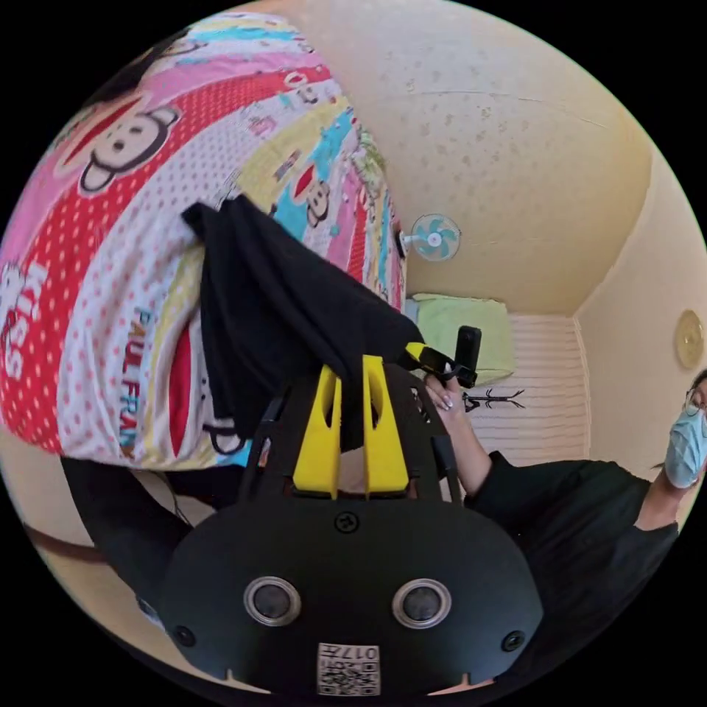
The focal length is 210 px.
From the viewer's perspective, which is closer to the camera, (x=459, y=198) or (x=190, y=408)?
(x=190, y=408)

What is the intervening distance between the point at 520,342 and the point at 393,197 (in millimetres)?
2230

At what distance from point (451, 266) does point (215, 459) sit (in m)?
2.23

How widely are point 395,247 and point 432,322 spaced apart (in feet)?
3.65

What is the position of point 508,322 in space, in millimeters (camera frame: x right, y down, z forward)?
(1752, -449, 2002)

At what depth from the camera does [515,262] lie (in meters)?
1.52

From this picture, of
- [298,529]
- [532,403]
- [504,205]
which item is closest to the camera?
[298,529]

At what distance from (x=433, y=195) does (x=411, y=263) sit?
760 mm

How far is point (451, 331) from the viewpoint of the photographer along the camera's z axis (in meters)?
2.13

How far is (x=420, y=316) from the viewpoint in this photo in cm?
225.8

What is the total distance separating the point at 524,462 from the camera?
176.0cm

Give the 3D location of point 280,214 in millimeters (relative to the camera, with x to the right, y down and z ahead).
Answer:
(-160, -306, 353)

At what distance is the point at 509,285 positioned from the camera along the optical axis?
183.2 cm

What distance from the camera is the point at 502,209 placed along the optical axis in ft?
3.54

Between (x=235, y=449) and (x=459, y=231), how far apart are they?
1.64 meters

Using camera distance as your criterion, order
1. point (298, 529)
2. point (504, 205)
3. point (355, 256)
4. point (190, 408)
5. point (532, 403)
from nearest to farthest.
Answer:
1. point (298, 529)
2. point (190, 408)
3. point (355, 256)
4. point (504, 205)
5. point (532, 403)

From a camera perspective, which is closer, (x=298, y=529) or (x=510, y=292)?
(x=298, y=529)

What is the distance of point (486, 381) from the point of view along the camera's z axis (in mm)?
2004

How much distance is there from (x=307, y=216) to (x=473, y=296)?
2318 mm

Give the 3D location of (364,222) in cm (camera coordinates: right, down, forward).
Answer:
(3.0, -60.8, 79.0)

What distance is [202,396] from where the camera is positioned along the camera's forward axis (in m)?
0.22

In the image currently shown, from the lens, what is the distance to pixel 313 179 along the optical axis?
1.442ft

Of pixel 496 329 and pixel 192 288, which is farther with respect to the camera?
pixel 496 329
